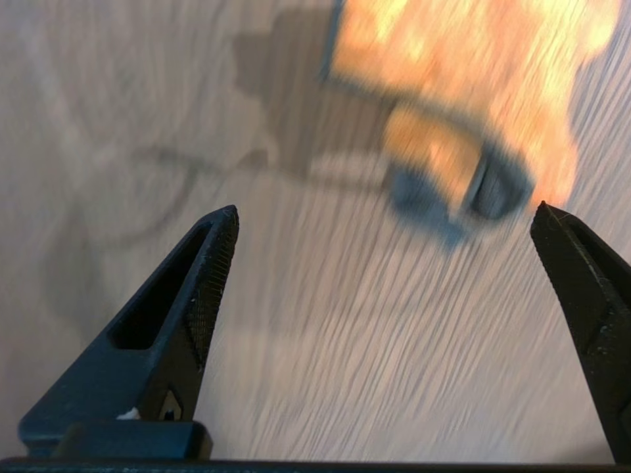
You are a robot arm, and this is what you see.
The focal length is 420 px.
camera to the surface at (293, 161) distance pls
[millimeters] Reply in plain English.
The z-distance from the camera to the surface at (293, 161) is 229 mm.
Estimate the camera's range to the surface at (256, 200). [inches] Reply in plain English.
The camera sees the surface at (256, 200) at a depth of 9.5 in.
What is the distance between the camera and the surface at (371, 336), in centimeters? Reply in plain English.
The surface at (371, 336) appears at a camera distance of 30.2 cm.
